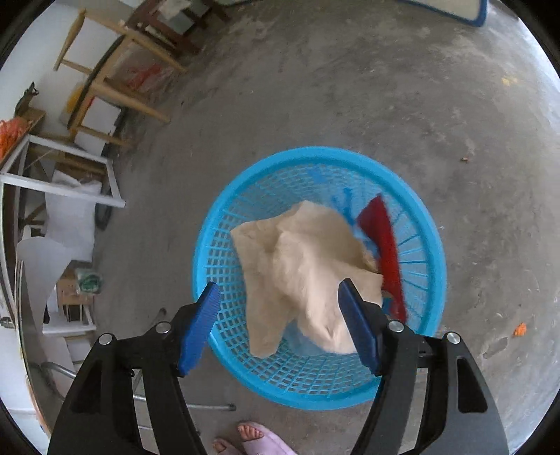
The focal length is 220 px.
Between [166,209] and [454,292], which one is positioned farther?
[166,209]

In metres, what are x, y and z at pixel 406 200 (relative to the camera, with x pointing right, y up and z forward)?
(0.091, 0.022, 0.132)

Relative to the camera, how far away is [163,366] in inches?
1.99

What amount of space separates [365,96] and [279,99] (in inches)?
8.31

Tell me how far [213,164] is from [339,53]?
455 mm

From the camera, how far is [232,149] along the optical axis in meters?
0.514

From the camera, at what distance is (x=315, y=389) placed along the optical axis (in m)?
0.169

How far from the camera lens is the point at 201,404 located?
48.4 cm

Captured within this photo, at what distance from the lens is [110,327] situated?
891mm

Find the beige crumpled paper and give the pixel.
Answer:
(304, 266)

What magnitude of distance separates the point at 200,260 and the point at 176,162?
54.5cm

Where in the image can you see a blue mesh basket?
(230, 279)

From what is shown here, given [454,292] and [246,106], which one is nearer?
[454,292]

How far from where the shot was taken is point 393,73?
328 millimetres

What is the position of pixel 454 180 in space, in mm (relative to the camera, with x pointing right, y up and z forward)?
(304, 88, 270)

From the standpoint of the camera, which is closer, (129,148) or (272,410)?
(272,410)

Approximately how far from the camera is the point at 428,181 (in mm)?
295

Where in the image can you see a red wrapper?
(384, 244)

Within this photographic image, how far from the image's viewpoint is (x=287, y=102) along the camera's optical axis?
17.70 inches

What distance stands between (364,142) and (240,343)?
386 mm
